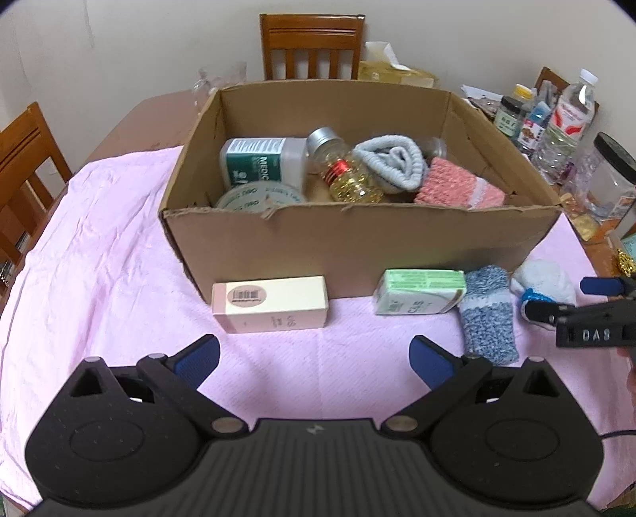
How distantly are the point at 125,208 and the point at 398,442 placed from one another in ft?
1.189

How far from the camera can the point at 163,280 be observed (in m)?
0.241

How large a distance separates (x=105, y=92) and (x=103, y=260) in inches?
49.59

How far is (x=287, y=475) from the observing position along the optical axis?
0.143 ft

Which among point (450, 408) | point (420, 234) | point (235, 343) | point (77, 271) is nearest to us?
point (450, 408)

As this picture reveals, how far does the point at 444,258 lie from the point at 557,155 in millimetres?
363

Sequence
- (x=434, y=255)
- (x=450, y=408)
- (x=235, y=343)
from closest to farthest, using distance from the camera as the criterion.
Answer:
(x=450, y=408)
(x=434, y=255)
(x=235, y=343)

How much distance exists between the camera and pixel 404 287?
19.3 centimetres

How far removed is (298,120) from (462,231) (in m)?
0.235

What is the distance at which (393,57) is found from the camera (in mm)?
390

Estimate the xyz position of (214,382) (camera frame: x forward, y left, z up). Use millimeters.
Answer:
(193, 73, -83)

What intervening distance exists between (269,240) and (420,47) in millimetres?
1225

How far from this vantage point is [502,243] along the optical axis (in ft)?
0.621

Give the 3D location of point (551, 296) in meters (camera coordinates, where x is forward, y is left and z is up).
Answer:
(0.205, -0.214, -0.026)

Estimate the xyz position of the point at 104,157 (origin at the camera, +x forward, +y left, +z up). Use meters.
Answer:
(0.386, 0.361, 0.189)

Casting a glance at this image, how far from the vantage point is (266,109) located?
0.300 metres

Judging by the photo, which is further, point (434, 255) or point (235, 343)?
point (235, 343)

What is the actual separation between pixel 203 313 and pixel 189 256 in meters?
0.066

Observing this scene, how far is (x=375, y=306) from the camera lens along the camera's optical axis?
8.79 inches

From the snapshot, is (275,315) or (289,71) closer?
(275,315)

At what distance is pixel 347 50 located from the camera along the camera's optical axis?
88.9cm

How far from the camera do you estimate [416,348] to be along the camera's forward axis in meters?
0.125

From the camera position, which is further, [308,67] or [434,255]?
[308,67]
